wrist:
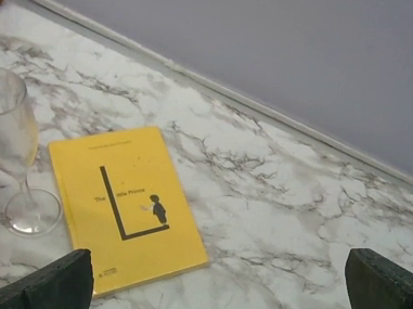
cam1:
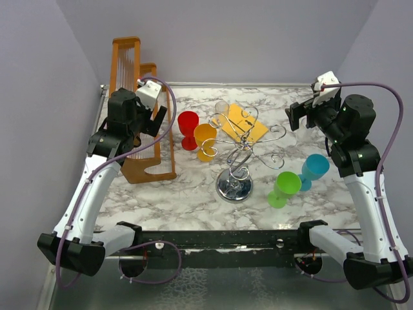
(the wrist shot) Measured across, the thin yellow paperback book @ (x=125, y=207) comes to 14.9 cm.
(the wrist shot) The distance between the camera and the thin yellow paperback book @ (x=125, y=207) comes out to 53.4 cm.
